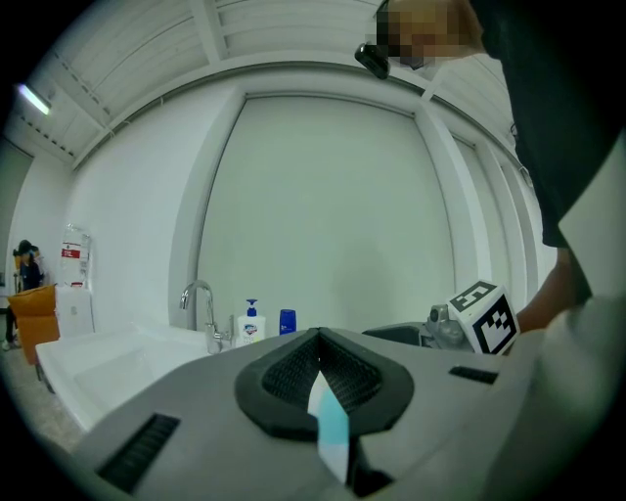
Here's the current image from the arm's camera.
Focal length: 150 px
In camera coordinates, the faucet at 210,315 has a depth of 408 mm.
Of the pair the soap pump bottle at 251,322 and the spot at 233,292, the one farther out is the spot at 233,292.
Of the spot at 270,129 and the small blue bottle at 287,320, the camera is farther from the spot at 270,129.
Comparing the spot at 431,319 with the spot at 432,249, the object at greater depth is the spot at 432,249.
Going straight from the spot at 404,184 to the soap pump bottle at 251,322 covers 1060 mm.
